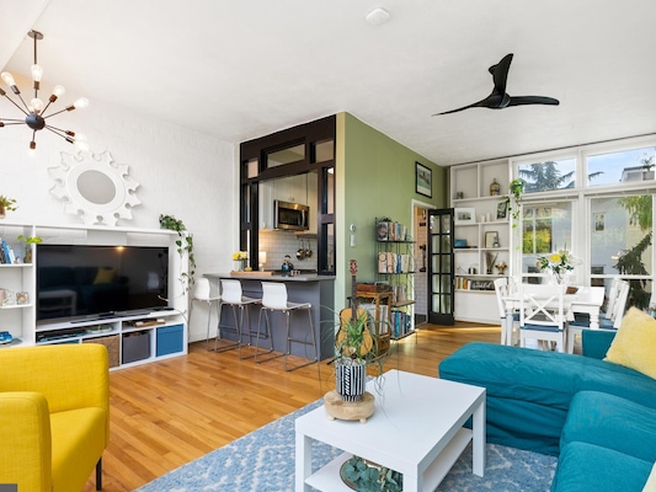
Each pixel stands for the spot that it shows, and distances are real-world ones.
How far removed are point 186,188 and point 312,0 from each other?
10.2ft

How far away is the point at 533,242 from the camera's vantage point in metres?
6.21

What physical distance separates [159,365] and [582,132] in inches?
242

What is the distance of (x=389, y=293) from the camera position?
177 inches

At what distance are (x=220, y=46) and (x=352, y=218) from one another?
2.31 m

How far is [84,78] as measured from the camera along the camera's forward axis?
357cm

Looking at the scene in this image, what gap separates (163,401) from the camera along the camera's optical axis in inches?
119

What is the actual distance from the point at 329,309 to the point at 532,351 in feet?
6.62

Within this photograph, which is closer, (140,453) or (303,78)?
(140,453)

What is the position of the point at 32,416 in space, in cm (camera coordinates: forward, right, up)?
(115, -92, -53)

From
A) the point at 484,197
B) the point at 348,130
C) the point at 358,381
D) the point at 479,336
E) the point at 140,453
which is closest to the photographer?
the point at 358,381

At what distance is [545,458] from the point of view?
2.15 meters

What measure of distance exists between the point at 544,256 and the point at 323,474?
18.3ft

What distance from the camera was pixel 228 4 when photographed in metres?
2.54

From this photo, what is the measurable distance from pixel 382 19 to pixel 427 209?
14.2 feet

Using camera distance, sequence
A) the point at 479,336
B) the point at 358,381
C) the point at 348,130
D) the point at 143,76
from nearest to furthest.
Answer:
the point at 358,381, the point at 143,76, the point at 348,130, the point at 479,336

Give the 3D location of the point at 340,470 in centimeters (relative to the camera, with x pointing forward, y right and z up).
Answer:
(170, 6, -103)

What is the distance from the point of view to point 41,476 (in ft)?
3.84

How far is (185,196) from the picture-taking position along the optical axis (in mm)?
4882

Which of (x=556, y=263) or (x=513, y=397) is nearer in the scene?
(x=513, y=397)

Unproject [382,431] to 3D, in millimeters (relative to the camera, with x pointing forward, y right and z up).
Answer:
(1564, 227, -780)

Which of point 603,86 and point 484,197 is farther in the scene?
point 484,197

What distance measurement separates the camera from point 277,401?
302cm
